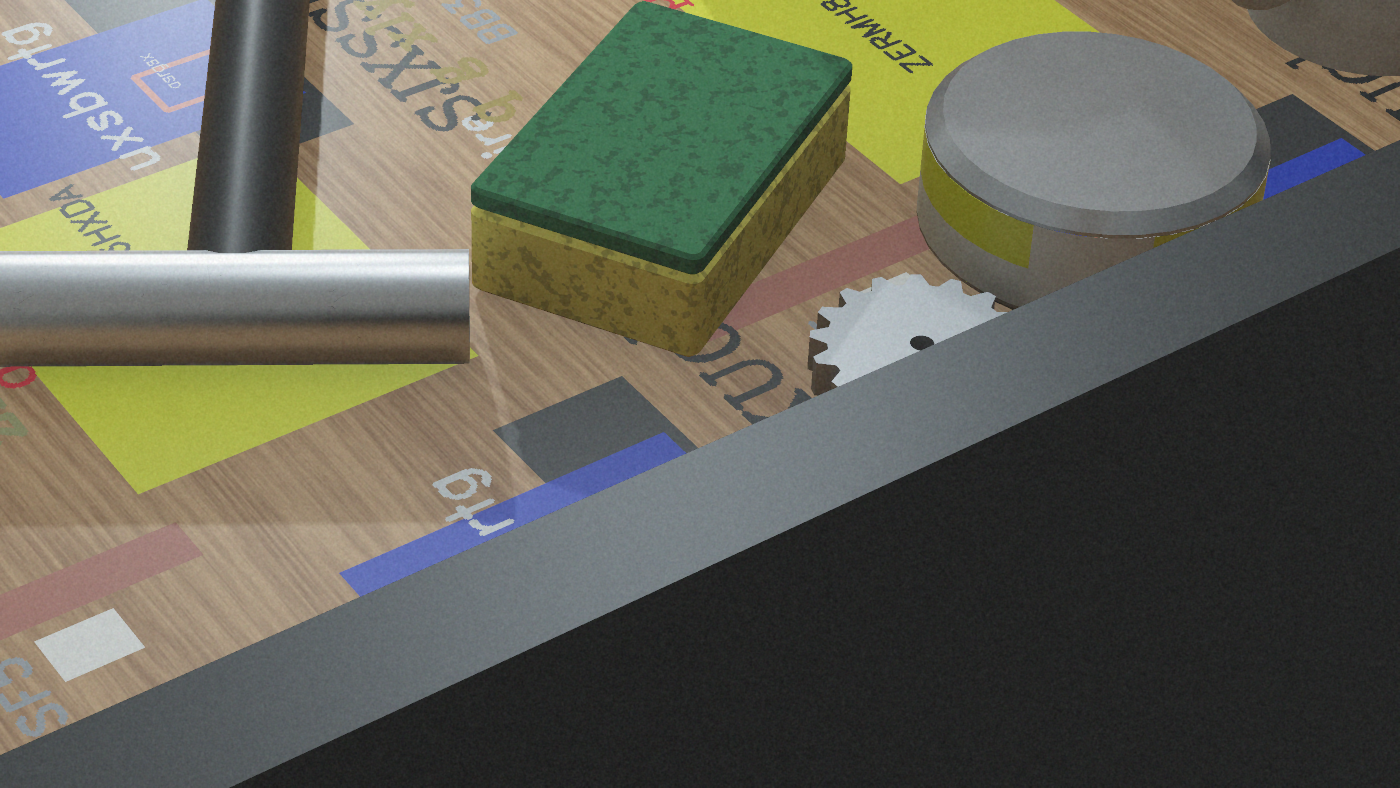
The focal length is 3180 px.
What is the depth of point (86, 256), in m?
0.74
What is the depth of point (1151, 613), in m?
0.49
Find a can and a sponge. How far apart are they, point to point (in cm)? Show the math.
Can: at (1079, 159), depth: about 76.7 cm
Sponge: at (660, 177), depth: about 76.1 cm
Offset in the image plane: about 10.1 cm
Depth offset = 76.7 - 76.1 = 0.6 cm
Distance = sqrt(offset in the image plane^2 + depth offset^2) = sqrt(10.1^2 + 0.6^2) = 10.1 cm
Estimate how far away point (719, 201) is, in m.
0.76
